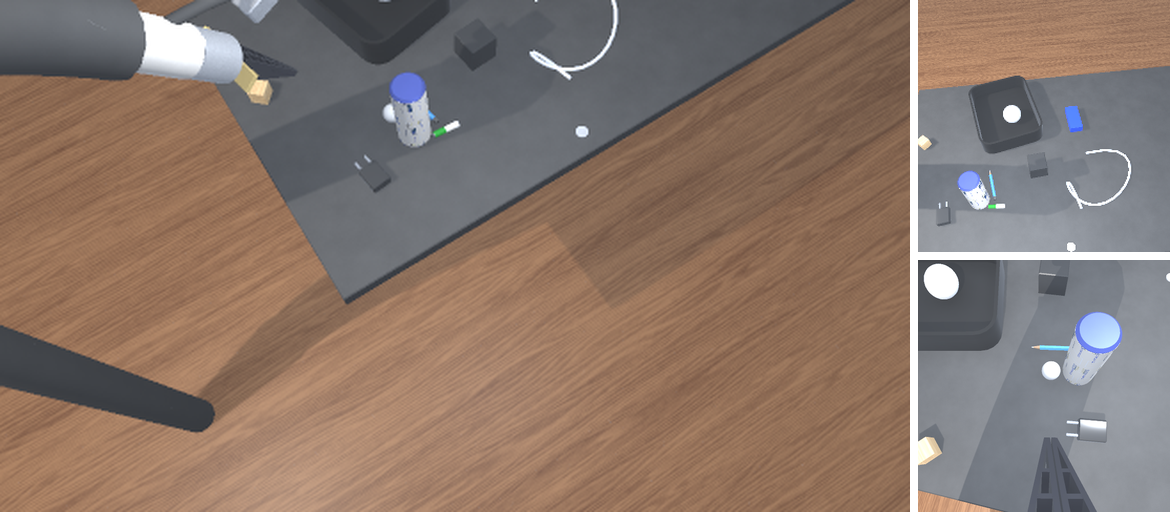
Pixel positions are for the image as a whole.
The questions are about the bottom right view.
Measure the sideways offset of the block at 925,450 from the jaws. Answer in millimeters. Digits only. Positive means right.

-163

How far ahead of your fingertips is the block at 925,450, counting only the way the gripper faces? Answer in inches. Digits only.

6.4

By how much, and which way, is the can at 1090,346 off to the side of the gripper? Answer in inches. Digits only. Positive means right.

+2.1

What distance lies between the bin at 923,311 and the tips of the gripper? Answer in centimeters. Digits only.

39.6

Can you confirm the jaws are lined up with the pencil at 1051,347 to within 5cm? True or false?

True

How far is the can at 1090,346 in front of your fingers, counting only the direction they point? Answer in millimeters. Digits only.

141

